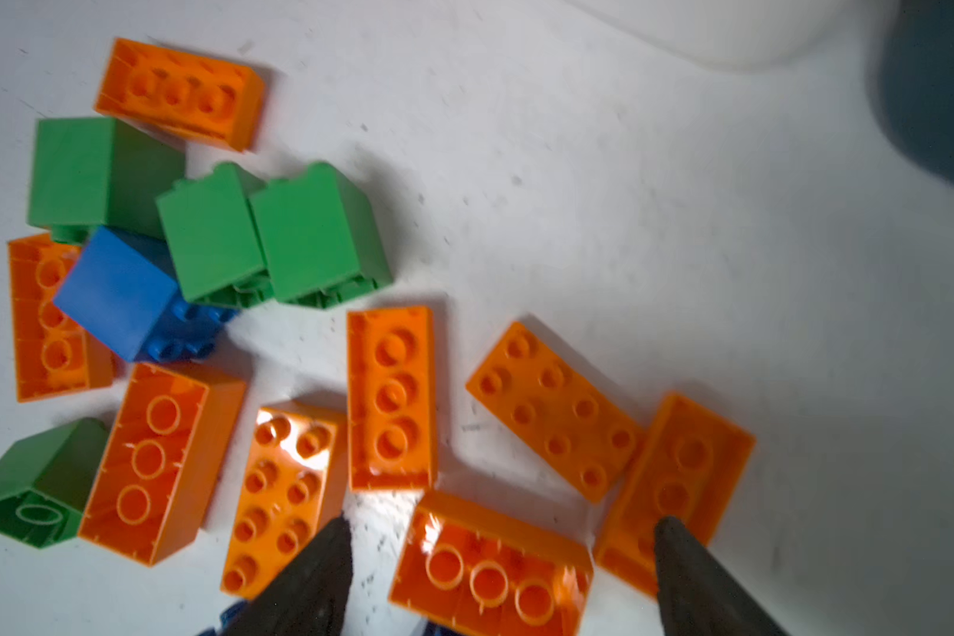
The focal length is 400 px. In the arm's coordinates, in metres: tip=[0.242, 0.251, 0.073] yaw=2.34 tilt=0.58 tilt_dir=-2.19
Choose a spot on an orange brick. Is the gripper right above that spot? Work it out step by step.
Orange brick: pixel (496, 577)
Where the gripper would land: (518, 463)
Offset right in the picture ≈ -0.007 m
Offset up in the picture ≈ -0.031 m
Picture right, in the arm's axes = (cos(yaw), sin(yaw)) = (cos(2.34), sin(2.34)) = (-0.696, 0.718)
Picture up, in the arm's axes = (-sin(yaw), cos(yaw)) = (-0.718, -0.696)
Move = offset right × picture right + offset up × picture up = -0.007 × (-0.696, 0.718) + (-0.031) × (-0.718, -0.696) = (0.027, 0.017) m
New position = tip + move = (0.242, 0.251) + (0.027, 0.017) = (0.269, 0.268) m
Length of the move = √(0.027² + 0.017²) = 0.032 m
Lined up (within 0.02 m)? 0.032 ≥ 0.02, so no
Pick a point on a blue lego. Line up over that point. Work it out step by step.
Blue lego: pixel (118, 292)
Where the gripper would land: (518, 463)
Offset right in the picture ≈ -0.140 m
Offset up in the picture ≈ 0.060 m
Picture right, in the arm's axes = (cos(yaw), sin(yaw)) = (cos(2.34), sin(2.34)) = (-0.696, 0.718)
Picture up, in the arm's axes = (-sin(yaw), cos(yaw)) = (-0.718, -0.696)
Move = offset right × picture right + offset up × picture up = -0.140 × (-0.696, 0.718) + 0.060 × (-0.718, -0.696) = (0.054, -0.142) m
New position = tip + move = (0.242, 0.251) + (0.054, -0.142) = (0.296, 0.109) m
Length of the move = √(0.054² + (-0.142)²) = 0.152 m
Lined up to begin with (within 0.02 m)? 0.152 ≥ 0.02, so no
